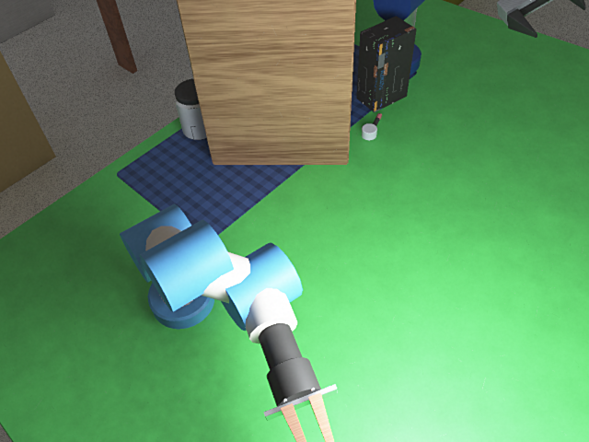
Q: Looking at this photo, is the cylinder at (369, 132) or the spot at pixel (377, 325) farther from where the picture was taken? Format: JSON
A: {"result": "cylinder at (369, 132)"}
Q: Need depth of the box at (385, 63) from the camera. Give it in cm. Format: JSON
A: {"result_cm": 113.6}
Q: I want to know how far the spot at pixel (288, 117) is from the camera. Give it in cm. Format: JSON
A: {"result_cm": 103.6}
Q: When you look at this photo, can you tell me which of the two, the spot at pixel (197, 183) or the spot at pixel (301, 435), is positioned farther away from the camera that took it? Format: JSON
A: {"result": "spot at pixel (197, 183)"}
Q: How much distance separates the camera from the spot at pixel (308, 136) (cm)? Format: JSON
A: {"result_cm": 107.1}
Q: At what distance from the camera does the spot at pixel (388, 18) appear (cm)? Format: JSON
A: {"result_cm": 120.1}
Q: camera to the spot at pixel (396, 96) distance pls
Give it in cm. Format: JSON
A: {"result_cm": 123.1}
